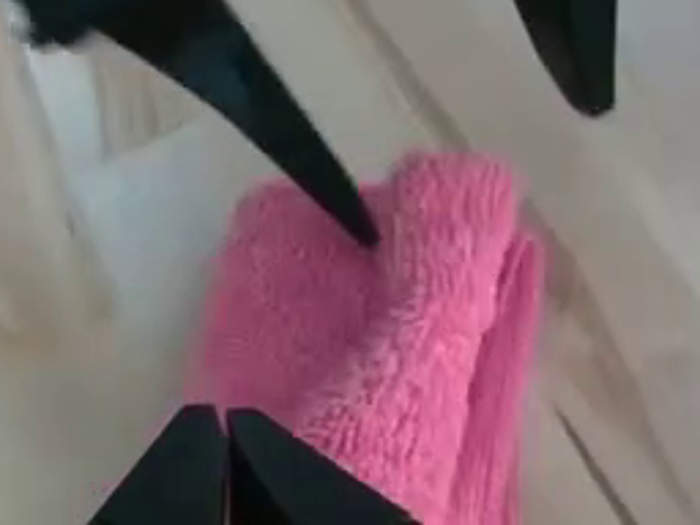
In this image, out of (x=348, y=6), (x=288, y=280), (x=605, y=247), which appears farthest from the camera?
(x=348, y=6)

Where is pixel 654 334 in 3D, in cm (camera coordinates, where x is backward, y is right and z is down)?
(-23.0, 7.0, 1.8)

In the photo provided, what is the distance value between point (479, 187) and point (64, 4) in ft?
0.306

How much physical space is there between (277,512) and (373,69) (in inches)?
7.98

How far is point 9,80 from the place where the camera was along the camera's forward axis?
273 millimetres

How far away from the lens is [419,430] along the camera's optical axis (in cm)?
16.7

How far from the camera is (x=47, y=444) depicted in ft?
0.729

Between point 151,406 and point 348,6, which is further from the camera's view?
point 348,6

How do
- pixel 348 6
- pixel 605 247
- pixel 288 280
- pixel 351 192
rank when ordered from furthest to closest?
1. pixel 348 6
2. pixel 605 247
3. pixel 288 280
4. pixel 351 192

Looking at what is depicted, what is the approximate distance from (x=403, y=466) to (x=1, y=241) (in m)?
0.146

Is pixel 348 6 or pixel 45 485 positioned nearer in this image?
pixel 45 485

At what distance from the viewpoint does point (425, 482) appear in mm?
165

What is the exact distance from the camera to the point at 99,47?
10.88 inches

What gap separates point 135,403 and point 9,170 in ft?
0.285

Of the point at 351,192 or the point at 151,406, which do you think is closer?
the point at 351,192

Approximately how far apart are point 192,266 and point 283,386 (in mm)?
64

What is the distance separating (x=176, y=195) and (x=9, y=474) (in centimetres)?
9.1

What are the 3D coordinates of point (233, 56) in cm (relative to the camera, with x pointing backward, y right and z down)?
(-15.3, -2.0, -3.5)

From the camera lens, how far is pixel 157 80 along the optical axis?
10.58 inches

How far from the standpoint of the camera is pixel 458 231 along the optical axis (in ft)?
0.610

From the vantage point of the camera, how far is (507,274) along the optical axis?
0.197 meters

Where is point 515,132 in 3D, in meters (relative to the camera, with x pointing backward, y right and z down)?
(-0.256, 0.043, -0.035)

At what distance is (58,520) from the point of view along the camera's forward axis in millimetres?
213
